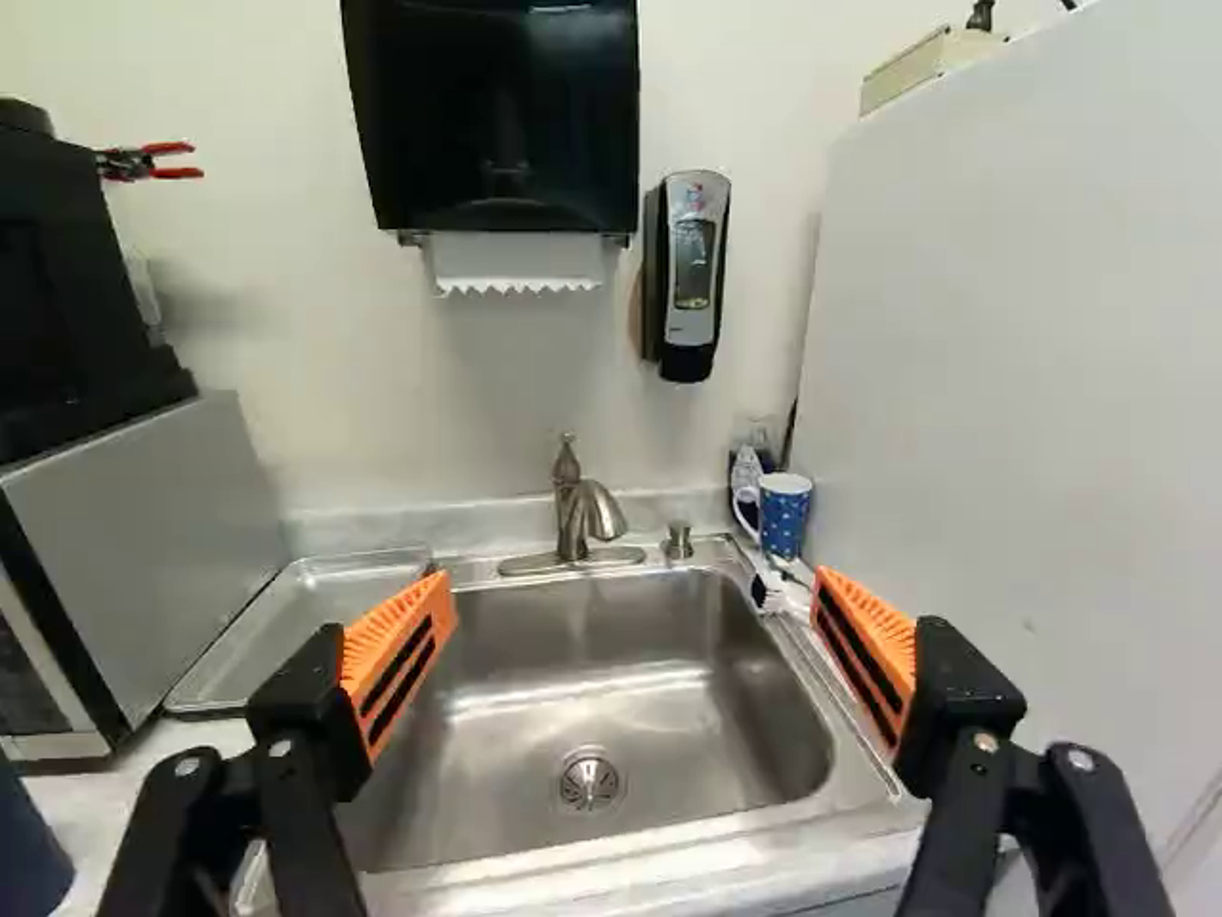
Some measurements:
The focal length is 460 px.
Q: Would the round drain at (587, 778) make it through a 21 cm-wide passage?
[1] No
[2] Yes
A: [2] Yes
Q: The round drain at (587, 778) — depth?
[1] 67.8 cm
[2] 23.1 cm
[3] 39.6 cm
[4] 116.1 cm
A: [1] 67.8 cm
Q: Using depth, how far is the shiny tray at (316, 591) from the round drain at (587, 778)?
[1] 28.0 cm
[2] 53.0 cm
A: [2] 53.0 cm
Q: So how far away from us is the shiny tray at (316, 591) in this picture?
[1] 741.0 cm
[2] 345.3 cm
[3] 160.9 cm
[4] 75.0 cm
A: [4] 75.0 cm
